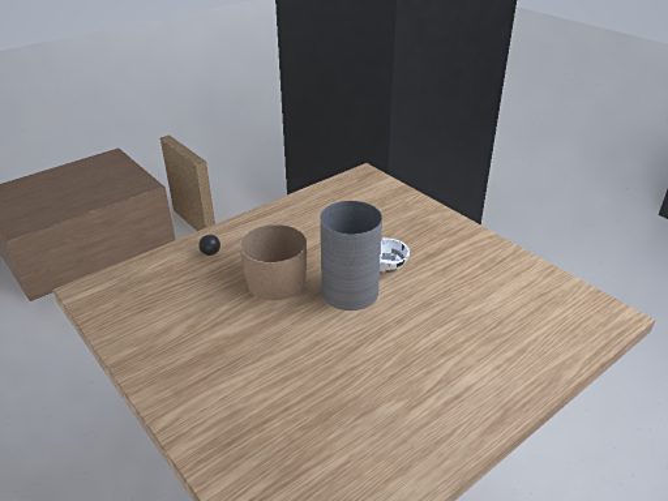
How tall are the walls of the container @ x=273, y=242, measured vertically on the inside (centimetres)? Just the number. 8
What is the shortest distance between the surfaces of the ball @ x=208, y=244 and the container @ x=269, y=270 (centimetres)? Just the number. 8
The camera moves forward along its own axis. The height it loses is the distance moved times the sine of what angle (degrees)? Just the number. 36
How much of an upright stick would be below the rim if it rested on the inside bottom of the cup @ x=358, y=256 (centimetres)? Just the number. 15
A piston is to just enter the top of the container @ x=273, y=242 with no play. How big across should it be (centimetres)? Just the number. 11
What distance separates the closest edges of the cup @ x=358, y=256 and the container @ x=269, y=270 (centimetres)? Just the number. 3
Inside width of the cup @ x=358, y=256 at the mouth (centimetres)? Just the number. 10
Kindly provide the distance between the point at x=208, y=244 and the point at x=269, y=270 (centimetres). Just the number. 18
